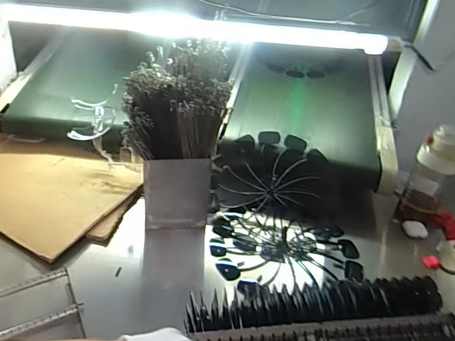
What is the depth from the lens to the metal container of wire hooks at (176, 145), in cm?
84.5
